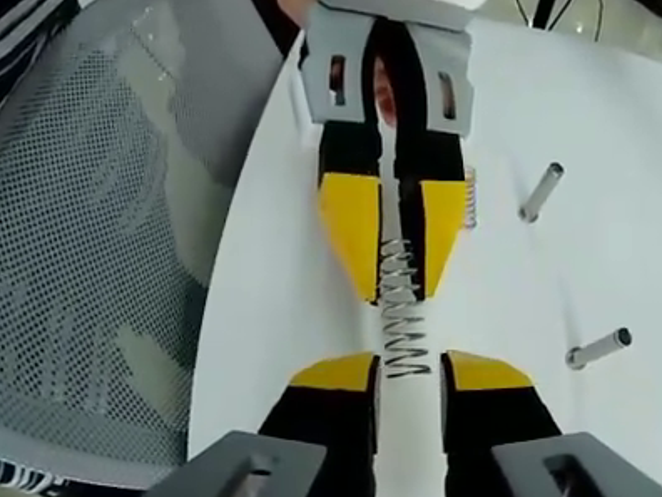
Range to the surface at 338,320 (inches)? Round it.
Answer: ~9 in
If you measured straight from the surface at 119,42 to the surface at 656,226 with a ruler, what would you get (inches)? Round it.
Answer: ~19 in
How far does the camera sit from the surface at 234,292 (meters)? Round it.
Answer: ~0.24 m
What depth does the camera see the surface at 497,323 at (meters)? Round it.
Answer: ~0.21 m
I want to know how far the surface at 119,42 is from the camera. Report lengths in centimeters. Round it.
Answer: ~21 cm
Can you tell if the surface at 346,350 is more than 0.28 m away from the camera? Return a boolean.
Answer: false
